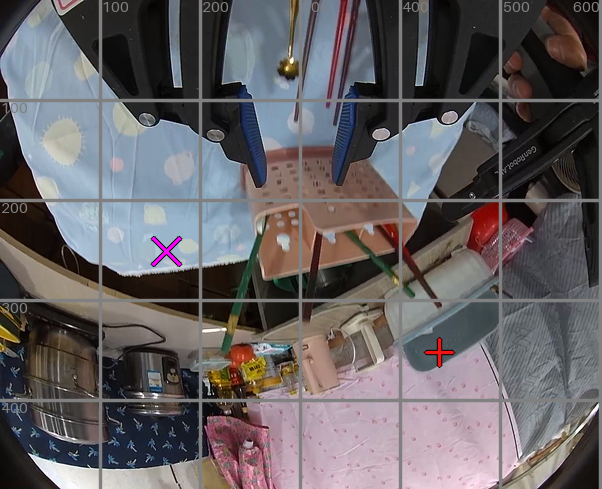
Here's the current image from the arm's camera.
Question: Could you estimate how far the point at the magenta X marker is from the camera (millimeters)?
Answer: about 345 millimetres

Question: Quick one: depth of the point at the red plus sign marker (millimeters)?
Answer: about 670 millimetres

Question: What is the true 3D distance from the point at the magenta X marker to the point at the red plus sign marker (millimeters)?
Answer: about 907 millimetres

